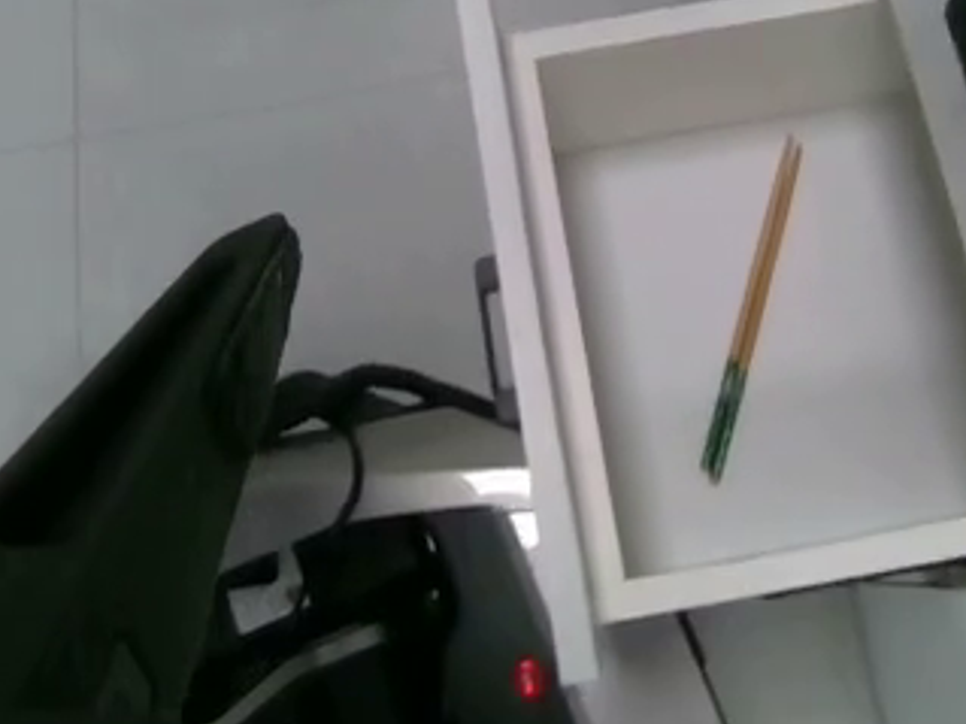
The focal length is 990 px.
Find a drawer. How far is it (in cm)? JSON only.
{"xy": [640, 107], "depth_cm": 65.2}
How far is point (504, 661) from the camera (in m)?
0.73
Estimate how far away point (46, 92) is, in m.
1.20
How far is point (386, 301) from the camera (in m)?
1.07
